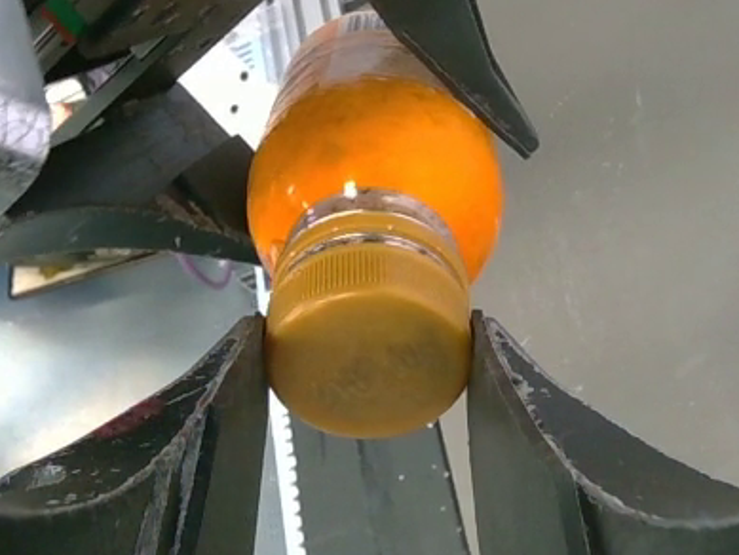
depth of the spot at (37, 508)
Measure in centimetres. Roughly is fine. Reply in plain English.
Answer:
From the viewpoint of this photo, the spot at (37, 508) is 6 centimetres away.
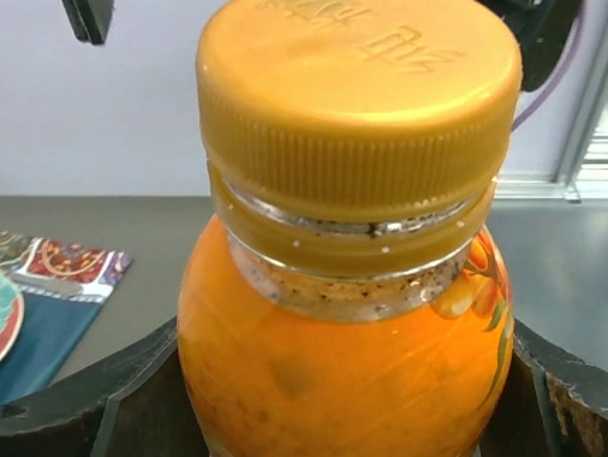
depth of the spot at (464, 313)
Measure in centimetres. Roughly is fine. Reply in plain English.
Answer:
From the viewpoint of this photo, the spot at (464, 313) is 8 centimetres away.
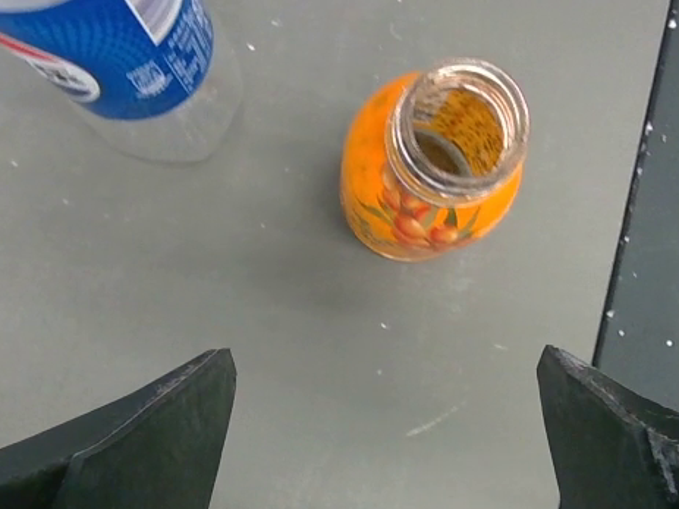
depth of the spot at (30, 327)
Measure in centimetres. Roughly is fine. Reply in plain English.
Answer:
From the viewpoint of this photo, the spot at (30, 327) is 26 centimetres away.
